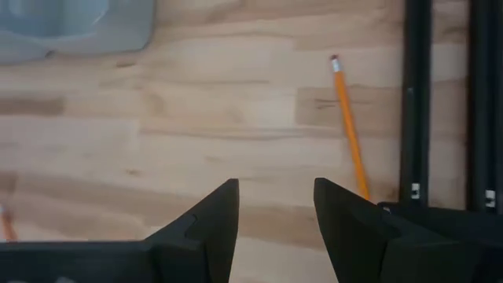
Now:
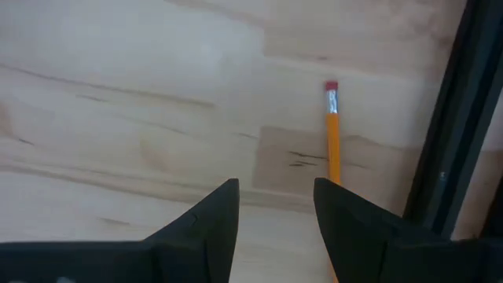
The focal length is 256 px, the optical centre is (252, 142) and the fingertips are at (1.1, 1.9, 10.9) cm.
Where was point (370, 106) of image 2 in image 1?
[361, 65]
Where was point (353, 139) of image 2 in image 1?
[355, 86]
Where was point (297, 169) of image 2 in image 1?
[323, 110]
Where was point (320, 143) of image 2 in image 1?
[334, 92]
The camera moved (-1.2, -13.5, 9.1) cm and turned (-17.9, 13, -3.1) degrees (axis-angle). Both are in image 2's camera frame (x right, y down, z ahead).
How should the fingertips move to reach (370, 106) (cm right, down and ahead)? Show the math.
Match in image 1: (361, 65)
Lens distortion: small
Without the rotation = (361, 65) rotated by (17.9, -13, 3.1) degrees = (314, -19)
Parallax in y = -19 - 106 = -125 px
Pixels from centre = -19 - 142 = -161 px
Depth = (focal length × move down - pixels from centre × move ahead) / parallax = (256 × (-13.5) - (-161) × 9.1) / (-125) = (-3456 - (-1465.1)) / (-125) = -1990.9 / (-125) = 15.9 cm
Right of the camera = (x - centre x) × depth / focal length = (370 - 252) × 15.9 / 256 = 7.3 cm
Down from the camera = (y - centre y) × depth / focal length = (106 - 142) × 15.9 / 256 = -2.2 cm
Offset = (right, down, depth) - fingertips = (7.3, -2.2, 15.9) - (1.1, 1.9, 10.9) = (6.2, -4.1, 5.0) cm
Between the fingers? no
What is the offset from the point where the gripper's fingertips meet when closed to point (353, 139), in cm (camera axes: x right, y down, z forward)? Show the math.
Match in image 1: (355, 86)
Lens distortion: small
Without the rotation = (355, 86) rotated by (17.9, -13, 3.1) degrees = (305, 5)
Parallax in y = 5 - 139 = -134 px
Pixels from centre = 5 - 142 = -137 px
Depth = (focal length × move down - pixels from centre × move ahead) / parallax = (256 × (-13.5) - (-137) × 9.1) / (-134) = (-3456 - (-1246.7)) / (-134) = -2209.3 / (-134) = 16.5 cm
Right of the camera = (x - centre x) × depth / focal length = (353 - 252) × 16.5 / 256 = 6.5 cm
Down from the camera = (y - centre y) × depth / focal length = (139 - 142) × 16.5 / 256 = -0.2 cm
Offset = (right, down, depth) - fingertips = (6.5, -0.2, 16.5) - (1.1, 1.9, 10.9) = (5.4, -2.1, 5.6) cm
Between the fingers? no
